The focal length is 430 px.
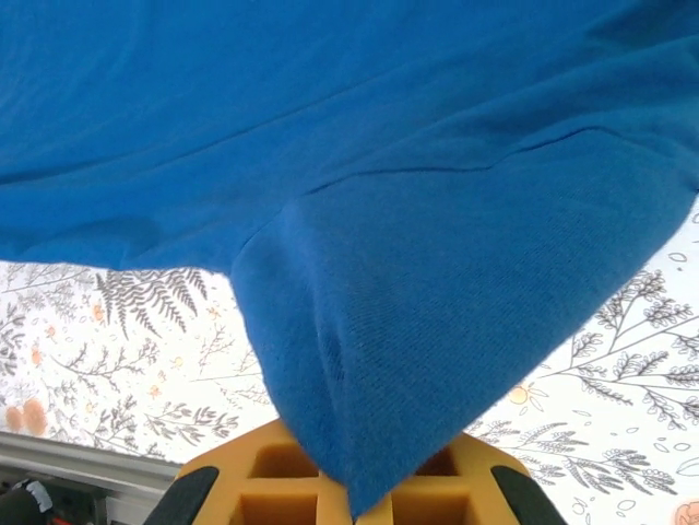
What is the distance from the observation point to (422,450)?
0.072m

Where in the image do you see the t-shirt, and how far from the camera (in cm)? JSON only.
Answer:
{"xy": [382, 164], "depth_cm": 24.6}

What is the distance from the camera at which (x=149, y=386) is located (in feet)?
1.233

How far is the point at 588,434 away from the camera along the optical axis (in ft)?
0.757

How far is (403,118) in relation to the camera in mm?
253

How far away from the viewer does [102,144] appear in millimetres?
369

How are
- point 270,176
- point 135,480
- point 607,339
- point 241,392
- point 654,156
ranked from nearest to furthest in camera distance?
point 654,156
point 607,339
point 270,176
point 241,392
point 135,480

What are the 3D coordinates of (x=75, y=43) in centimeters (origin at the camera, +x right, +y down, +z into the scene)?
(-24.8, -19.7, 38.5)

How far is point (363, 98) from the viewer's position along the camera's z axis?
0.269 m

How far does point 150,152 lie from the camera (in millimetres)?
343

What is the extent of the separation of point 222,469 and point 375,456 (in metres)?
0.023

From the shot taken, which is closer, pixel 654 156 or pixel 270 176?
pixel 654 156

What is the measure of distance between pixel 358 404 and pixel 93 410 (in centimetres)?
42.9

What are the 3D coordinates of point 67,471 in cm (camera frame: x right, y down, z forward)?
(-28.7, 21.2, 43.1)

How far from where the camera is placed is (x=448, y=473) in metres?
0.068

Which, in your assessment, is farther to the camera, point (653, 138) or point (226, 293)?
point (226, 293)

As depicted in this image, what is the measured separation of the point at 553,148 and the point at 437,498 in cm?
20.0

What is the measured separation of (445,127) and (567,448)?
0.623 feet
